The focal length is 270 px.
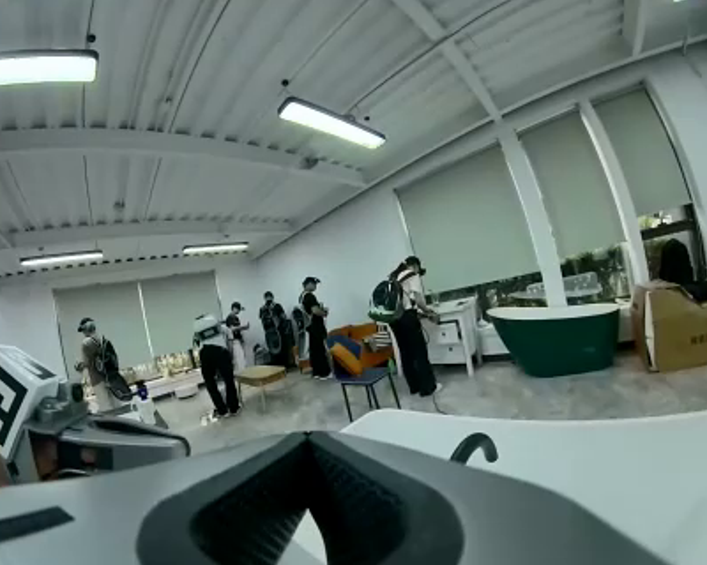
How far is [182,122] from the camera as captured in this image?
1702mm

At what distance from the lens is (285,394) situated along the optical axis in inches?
129.46

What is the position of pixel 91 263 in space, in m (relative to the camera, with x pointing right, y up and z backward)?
(-4.120, 0.365, -3.057)

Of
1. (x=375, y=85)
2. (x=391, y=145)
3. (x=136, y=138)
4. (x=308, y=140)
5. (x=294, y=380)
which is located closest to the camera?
(x=136, y=138)

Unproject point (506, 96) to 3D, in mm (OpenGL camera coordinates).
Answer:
(1629, 1924, -2357)

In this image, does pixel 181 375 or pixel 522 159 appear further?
pixel 181 375

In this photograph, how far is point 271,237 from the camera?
4675mm

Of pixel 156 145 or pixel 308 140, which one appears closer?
pixel 156 145

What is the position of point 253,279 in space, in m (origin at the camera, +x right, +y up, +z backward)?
(-1.741, 0.056, -4.460)

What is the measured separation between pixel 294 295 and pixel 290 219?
1.367 metres

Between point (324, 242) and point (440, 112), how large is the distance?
2.651m

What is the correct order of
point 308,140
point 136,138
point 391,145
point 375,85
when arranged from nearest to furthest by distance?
point 136,138 < point 375,85 < point 308,140 < point 391,145

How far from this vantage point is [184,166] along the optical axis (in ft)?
7.321

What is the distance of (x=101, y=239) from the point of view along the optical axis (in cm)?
244.1

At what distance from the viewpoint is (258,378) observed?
2.815 m

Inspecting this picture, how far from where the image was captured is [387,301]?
243.3cm

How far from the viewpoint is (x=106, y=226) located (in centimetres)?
248.9

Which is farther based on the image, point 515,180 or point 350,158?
point 350,158

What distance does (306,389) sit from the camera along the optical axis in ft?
11.050

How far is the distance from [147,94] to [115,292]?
3525 mm

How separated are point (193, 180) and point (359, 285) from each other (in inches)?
107.58

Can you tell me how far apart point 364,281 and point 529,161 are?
2663 millimetres

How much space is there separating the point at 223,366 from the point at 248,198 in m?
2.212
